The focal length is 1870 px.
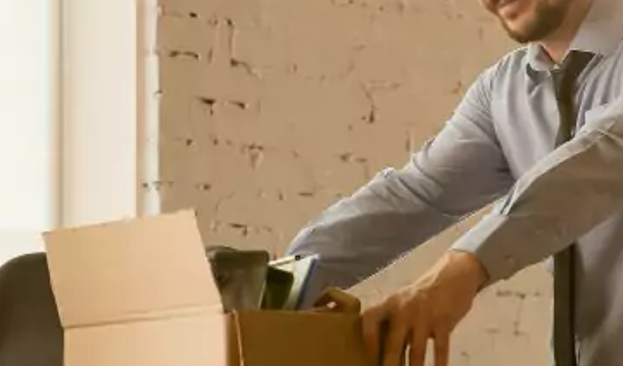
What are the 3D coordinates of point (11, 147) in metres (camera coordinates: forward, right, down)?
(3.35, -0.53, -0.06)

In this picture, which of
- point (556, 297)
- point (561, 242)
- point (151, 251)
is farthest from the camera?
point (556, 297)

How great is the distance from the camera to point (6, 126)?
3345mm

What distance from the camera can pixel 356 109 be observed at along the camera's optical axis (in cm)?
342

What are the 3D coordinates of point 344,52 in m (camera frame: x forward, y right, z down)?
(3.41, 0.06, -0.24)

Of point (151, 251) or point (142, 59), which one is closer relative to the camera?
point (151, 251)

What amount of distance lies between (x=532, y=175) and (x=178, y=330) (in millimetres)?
510

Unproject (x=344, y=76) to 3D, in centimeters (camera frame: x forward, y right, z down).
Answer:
(341, 6, -19)

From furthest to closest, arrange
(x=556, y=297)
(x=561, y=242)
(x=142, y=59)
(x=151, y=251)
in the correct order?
(x=142, y=59)
(x=556, y=297)
(x=561, y=242)
(x=151, y=251)

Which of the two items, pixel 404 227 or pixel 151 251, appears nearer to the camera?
pixel 151 251

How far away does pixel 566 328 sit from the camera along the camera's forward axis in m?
2.35

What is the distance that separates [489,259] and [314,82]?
1486 mm

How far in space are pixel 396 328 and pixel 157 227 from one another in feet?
0.78

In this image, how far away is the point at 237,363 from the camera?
1637 millimetres

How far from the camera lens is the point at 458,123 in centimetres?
266

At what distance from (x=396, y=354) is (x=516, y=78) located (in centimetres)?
95

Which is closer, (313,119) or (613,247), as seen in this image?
(613,247)

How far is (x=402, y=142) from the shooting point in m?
3.46

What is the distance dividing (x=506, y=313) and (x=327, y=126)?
1.66ft

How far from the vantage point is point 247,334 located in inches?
64.5

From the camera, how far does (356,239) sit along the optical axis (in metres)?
2.45

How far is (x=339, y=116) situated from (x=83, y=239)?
1.62m

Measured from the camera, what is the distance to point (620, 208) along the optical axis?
218 centimetres
